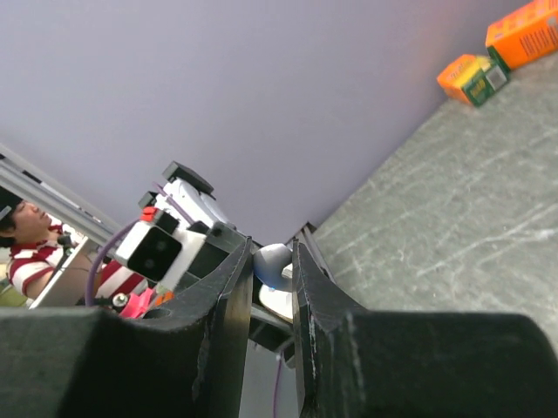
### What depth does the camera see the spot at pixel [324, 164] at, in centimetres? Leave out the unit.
78.4

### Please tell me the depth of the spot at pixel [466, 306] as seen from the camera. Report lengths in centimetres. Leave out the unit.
41.7

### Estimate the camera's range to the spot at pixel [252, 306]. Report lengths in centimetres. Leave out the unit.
24.5

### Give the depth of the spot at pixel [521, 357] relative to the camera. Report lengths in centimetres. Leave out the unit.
3.1

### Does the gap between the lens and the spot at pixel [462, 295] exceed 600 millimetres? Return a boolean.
False

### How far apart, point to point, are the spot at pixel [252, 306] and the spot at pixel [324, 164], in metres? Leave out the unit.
0.576

